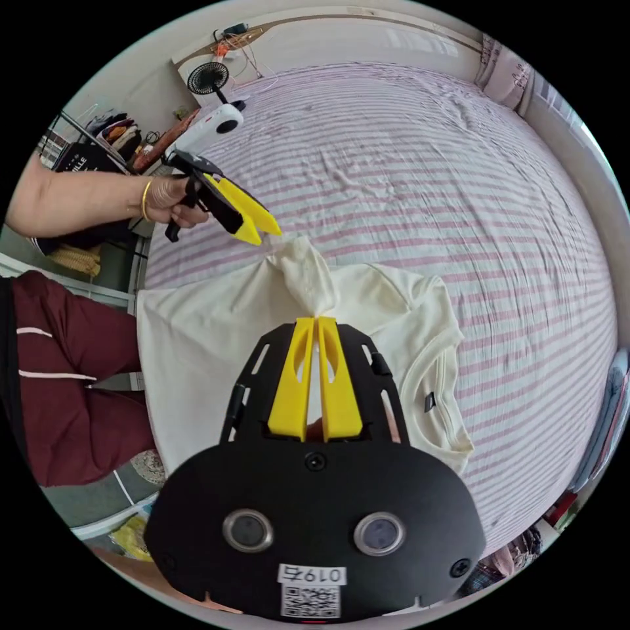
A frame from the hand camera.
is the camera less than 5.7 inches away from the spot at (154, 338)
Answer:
No
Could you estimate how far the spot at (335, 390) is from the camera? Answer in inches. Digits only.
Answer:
3
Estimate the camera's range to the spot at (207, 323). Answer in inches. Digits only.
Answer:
11
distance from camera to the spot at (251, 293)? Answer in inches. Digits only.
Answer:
11
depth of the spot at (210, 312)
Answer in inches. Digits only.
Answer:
11
